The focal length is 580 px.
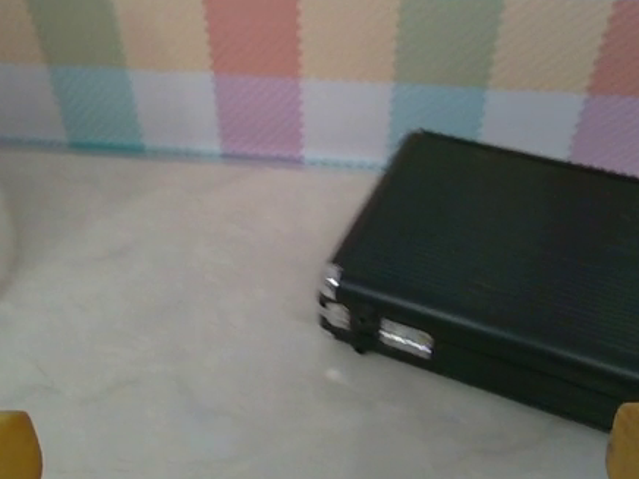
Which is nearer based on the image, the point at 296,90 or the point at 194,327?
the point at 194,327

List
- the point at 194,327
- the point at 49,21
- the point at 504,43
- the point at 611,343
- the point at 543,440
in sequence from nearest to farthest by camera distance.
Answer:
the point at 611,343 → the point at 543,440 → the point at 194,327 → the point at 504,43 → the point at 49,21

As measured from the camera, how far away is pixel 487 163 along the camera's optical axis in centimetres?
46.1

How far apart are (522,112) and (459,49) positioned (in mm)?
89

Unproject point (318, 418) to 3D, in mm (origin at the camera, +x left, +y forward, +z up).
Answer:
(0, 369, -114)

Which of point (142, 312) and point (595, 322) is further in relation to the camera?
point (142, 312)

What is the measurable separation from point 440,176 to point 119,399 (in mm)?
282

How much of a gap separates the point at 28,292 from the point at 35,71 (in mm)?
259

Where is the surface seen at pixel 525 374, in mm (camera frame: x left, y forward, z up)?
(-123, 347, -81)

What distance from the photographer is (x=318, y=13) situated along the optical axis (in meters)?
0.504

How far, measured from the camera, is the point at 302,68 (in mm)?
540

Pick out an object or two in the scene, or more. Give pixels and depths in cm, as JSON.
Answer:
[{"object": "case", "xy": [554, 279], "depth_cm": 36.8}]

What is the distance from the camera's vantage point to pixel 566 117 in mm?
540

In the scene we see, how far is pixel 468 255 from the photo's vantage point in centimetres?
38.4

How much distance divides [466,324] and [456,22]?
283mm

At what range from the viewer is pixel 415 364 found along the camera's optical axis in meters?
0.382

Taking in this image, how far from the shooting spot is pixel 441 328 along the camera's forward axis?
0.351 meters

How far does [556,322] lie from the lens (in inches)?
13.46
